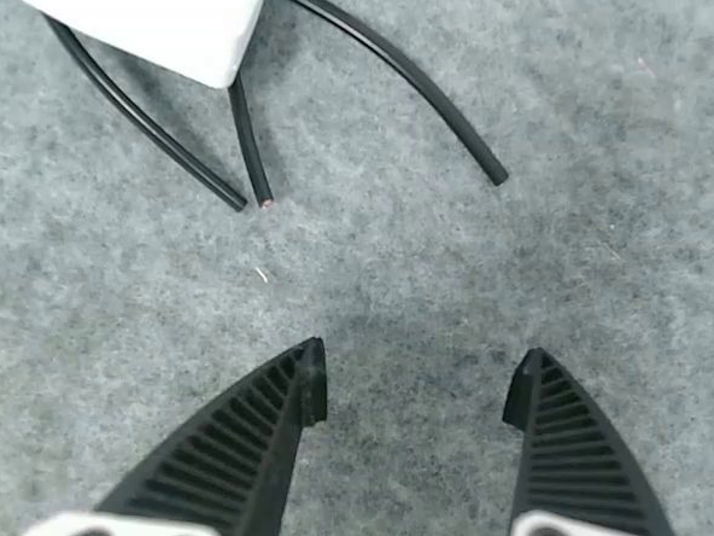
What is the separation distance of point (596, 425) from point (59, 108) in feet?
0.461

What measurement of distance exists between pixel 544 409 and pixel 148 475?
72 mm

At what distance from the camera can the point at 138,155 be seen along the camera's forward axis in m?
0.136

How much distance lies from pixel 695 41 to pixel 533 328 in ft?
0.302

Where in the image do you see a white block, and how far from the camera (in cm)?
[153, 22], 11.3 cm

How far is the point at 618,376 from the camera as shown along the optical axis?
13.8 cm

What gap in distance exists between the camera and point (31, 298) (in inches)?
5.15

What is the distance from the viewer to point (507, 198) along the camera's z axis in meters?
0.140

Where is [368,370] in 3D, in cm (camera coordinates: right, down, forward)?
(0.3, 2.5, 13.4)

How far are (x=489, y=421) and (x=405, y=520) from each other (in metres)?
0.031

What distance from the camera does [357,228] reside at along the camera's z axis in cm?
13.7

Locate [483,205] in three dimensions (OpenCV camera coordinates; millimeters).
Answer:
(33, -16, 140)

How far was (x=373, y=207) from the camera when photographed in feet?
0.452

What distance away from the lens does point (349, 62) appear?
0.141m

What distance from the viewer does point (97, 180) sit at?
135 millimetres
